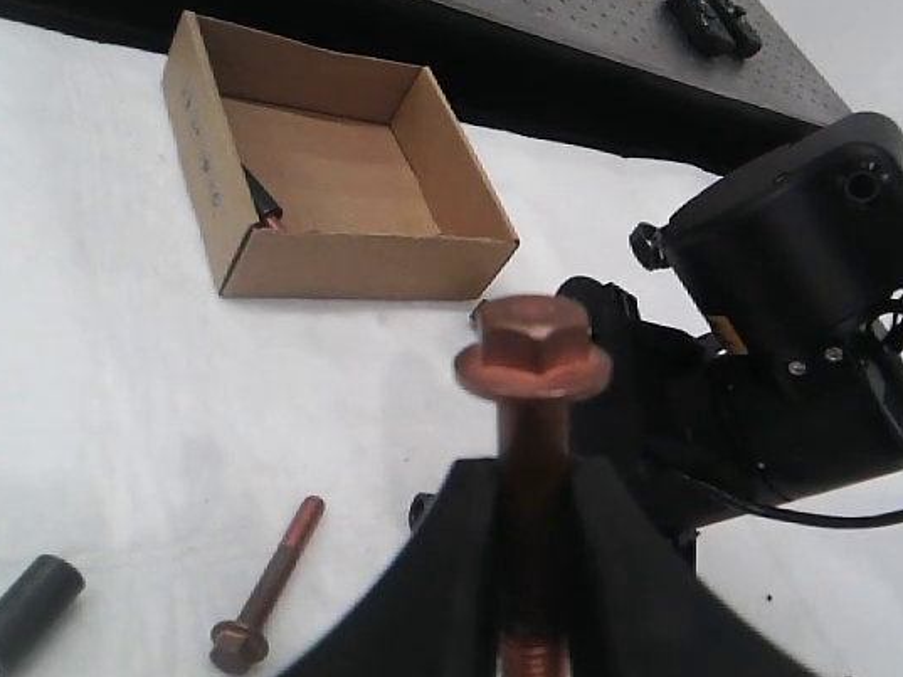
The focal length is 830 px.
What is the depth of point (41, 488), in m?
0.294
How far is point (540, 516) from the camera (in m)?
0.105
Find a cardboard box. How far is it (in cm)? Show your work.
Location: (360, 267)
Edges: (179, 154), (478, 159)
Size in the image = √((478 - 179)² + (159 - 154)²) = 299 px
True size ≈ 15.8 cm
Distance = focal length × true size / size in the image = 830 × 15.8 / 299 = 43.9 cm
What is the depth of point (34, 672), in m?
0.257
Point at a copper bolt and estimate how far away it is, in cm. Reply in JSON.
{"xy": [532, 367], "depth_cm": 10.0}
